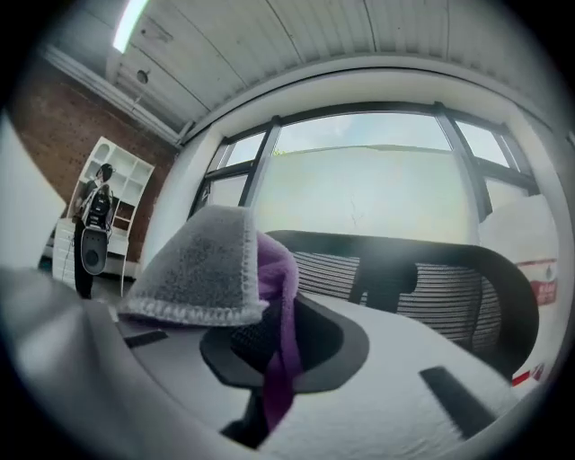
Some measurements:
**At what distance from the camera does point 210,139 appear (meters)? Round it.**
1.59 meters.

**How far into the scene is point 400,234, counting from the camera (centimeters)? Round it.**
64 centimeters.

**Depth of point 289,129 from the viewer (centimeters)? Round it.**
133 centimeters.

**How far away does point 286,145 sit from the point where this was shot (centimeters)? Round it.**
127 centimeters.

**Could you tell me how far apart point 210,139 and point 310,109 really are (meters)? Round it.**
1.42 meters.

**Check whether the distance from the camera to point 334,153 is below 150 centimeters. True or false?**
True.

